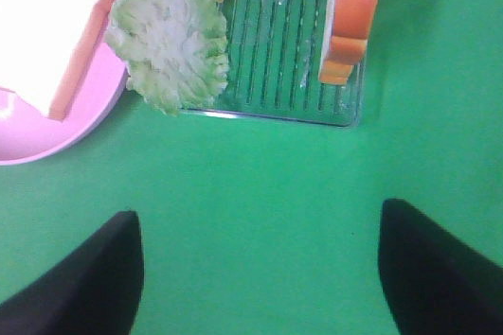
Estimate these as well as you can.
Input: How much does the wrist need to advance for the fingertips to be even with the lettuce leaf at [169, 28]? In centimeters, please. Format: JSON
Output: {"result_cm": 20.3}
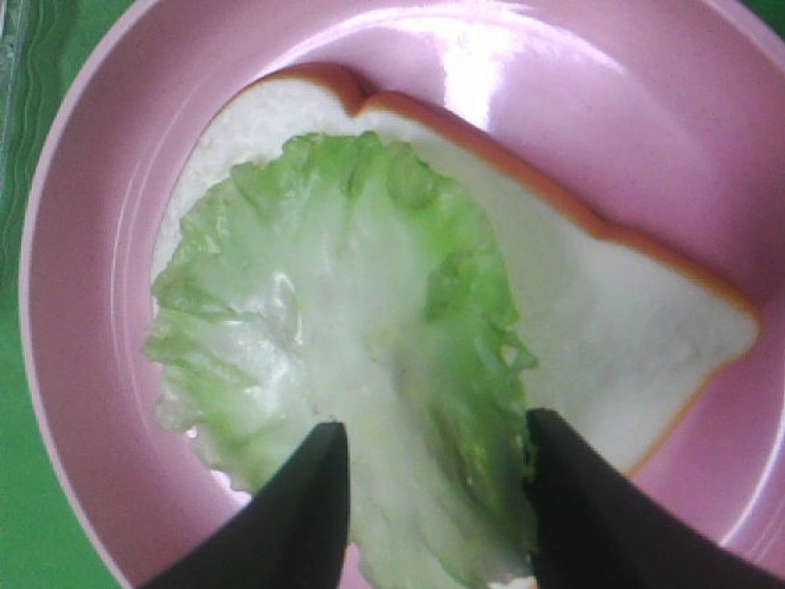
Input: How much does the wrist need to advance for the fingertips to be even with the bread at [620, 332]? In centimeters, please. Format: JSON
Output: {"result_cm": 3.6}
